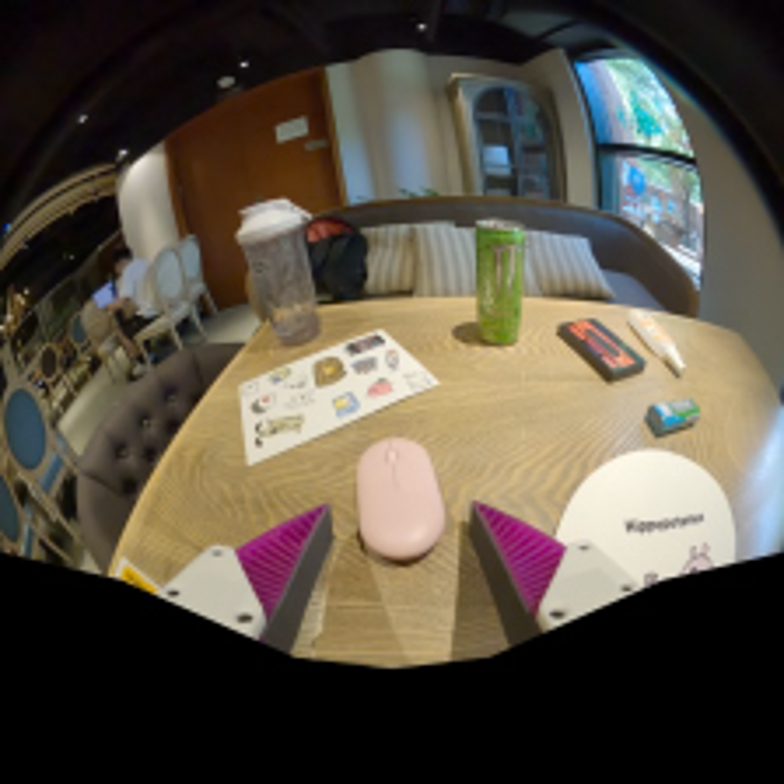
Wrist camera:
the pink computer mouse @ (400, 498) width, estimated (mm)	58
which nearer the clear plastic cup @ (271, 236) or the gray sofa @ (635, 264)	clear plastic cup
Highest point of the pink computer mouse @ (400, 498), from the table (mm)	24
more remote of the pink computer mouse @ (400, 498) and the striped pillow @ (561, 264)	striped pillow
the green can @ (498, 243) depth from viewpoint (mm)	286
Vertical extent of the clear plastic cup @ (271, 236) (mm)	204
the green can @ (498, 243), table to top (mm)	147
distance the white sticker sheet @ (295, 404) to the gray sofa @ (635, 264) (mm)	1541
